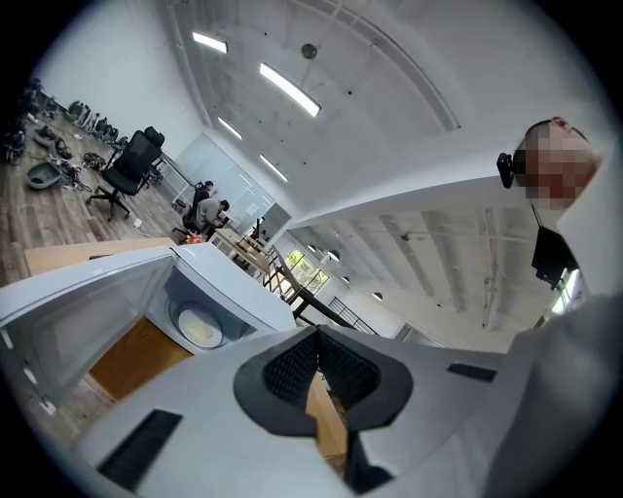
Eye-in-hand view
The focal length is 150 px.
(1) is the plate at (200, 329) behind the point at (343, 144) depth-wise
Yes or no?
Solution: No.
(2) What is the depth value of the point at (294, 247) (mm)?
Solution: I'd estimate 6834 mm.
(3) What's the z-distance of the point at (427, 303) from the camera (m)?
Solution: Depth: 5.045 m.
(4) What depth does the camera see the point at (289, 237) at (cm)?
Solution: Estimated at 673.3 cm.
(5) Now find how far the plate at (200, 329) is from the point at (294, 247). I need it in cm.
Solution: 650.2 cm
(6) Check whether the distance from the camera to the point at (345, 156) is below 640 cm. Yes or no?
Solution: Yes.
